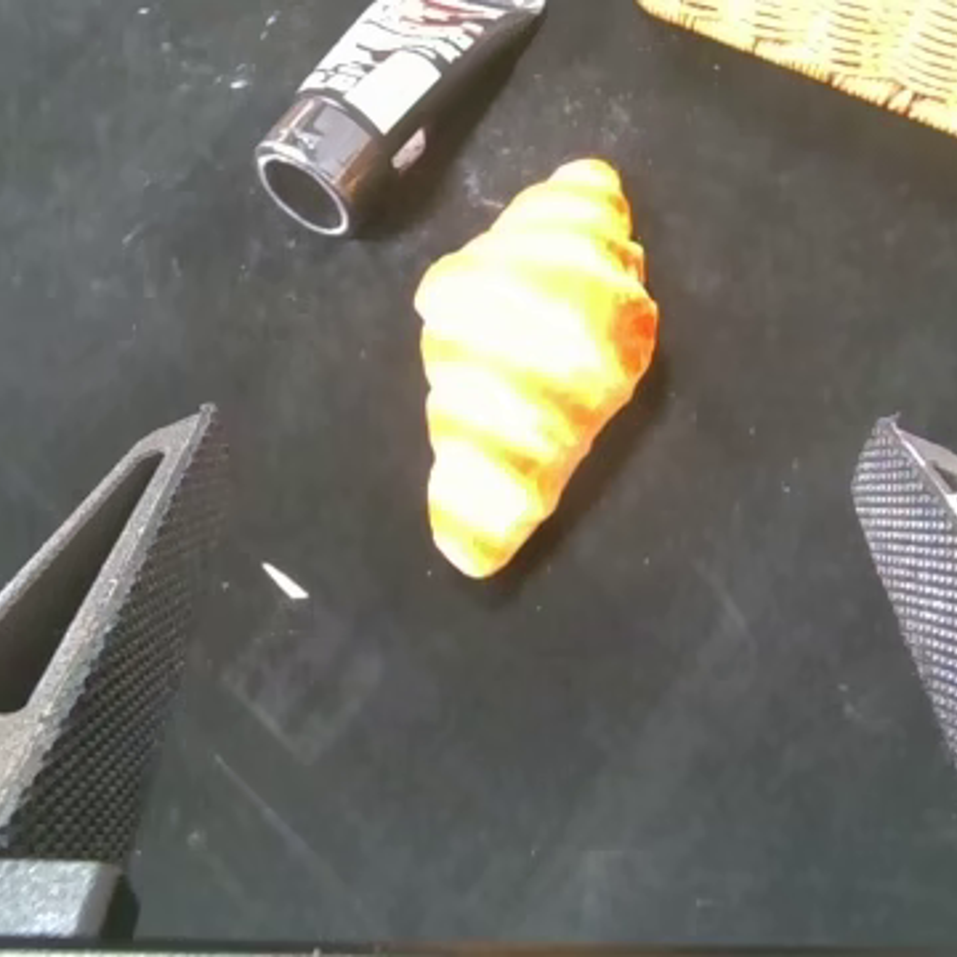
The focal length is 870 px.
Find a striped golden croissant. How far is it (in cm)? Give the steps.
Pixel: (532, 304)
Endpoints: (428, 375), (648, 360)
Size in pixels = √((648 − 428)² + (375 − 360)²) = 221 px
True size ≈ 7.4 cm
Depth = focal length × true size ÷ size in pixels = 870 × 7.4 ÷ 221 = 29.1 cm
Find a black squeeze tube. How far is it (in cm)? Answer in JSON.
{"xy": [421, 43], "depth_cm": 34.4}
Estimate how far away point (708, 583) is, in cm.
28.3
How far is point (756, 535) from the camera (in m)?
0.283
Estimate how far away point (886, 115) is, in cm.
31.0
